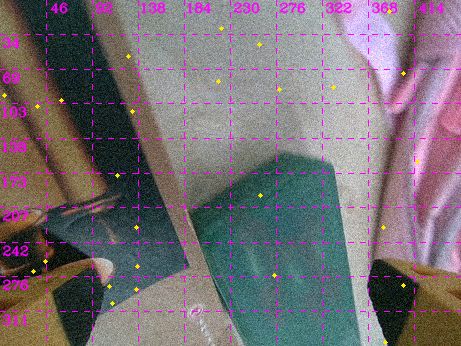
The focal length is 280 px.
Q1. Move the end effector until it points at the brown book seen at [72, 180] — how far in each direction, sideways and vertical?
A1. left: 5.3 centimetres, up: 3.0 centimetres

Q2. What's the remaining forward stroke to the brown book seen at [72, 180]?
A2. 1.2 centimetres

